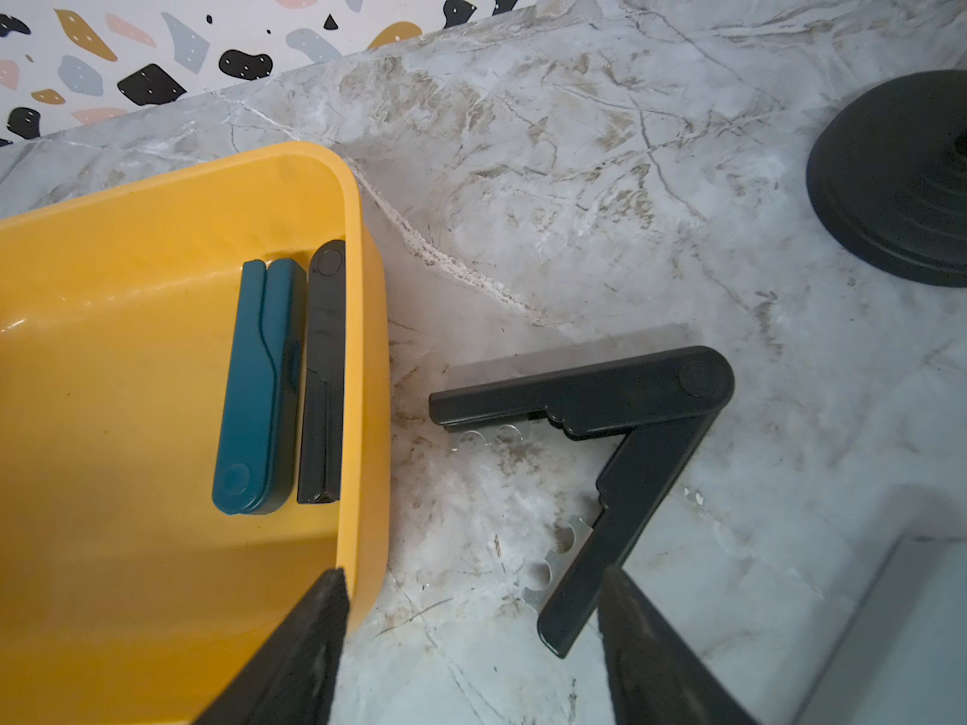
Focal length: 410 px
Question: Is the black stand at pixel (935,162) to your left, gripper-wise?
Answer: No

Question: What's the forward offset of the black stand at pixel (935,162) from the fingertips along the tool axis?
Answer: About 15.6 cm

Question: In the camera's picture, would you move the gripper up or down to point at the black stand at pixel (935,162)?
Answer: Up

